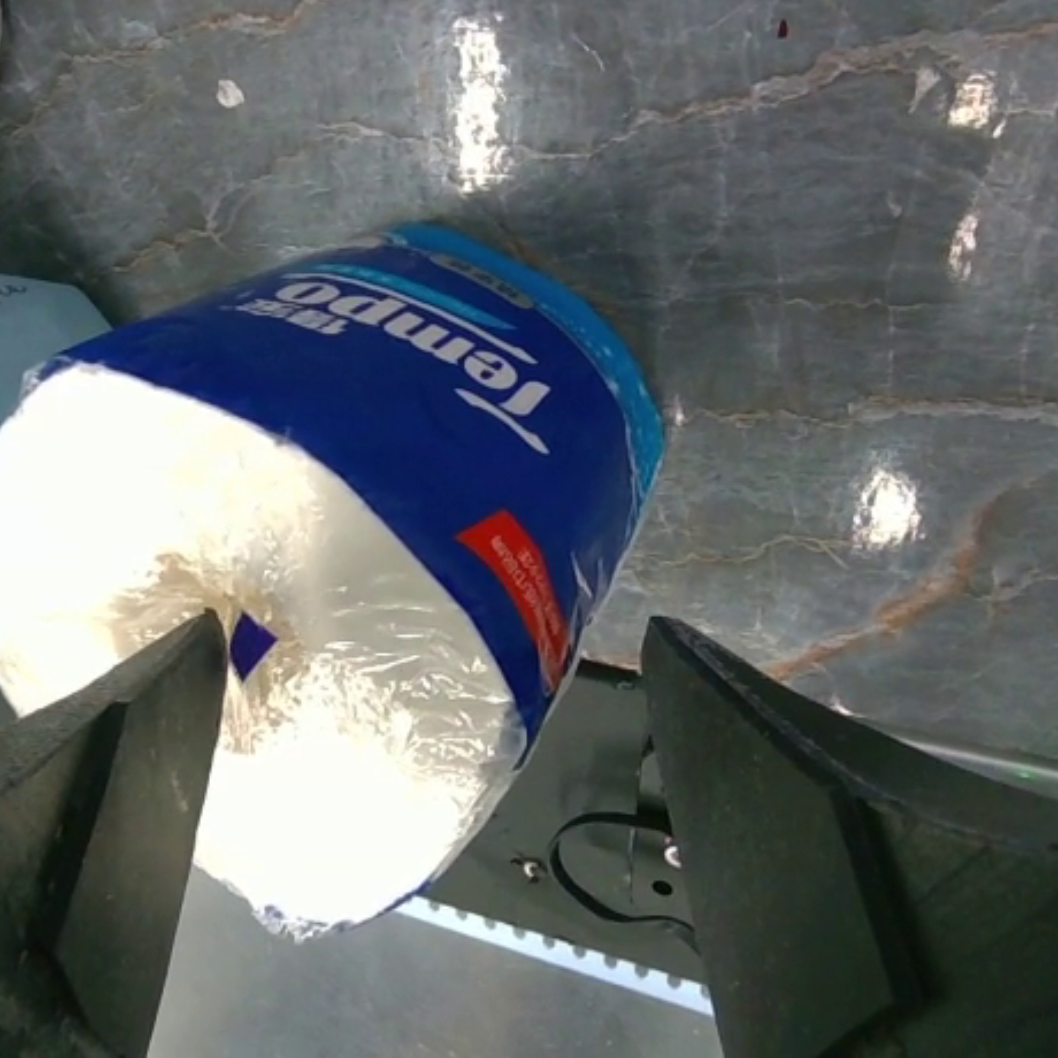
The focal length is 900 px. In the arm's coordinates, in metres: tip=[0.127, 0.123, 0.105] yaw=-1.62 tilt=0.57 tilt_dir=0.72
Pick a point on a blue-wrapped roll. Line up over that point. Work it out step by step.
Blue-wrapped roll: at (380, 461)
Spot straight below the gripper: (432, 633)
Error right in the image ~ -0.004 m
Error up in the image ~ 0.034 m
Image right, in the arm's axes = (cos(yaw), sin(yaw)) = (cos(-1.62), sin(-1.62)) = (-0.049, -0.999)
Image up, in the arm's axes = (-sin(yaw), cos(yaw)) = (0.999, -0.049)
Move = error right * image right + error up * image up = -0.004 * (-0.049, -0.999) + 0.034 * (0.999, -0.049) = (0.034, 0.002) m
Target = tip + move = (0.127, 0.123) + (0.034, 0.002) = (0.161, 0.125) m
Distance to move = sqrt(0.034**2 + 0.002**2) = 0.034 m
Lined up to begin with (within 0.02 m)? 0.034 >= 0.02, so no
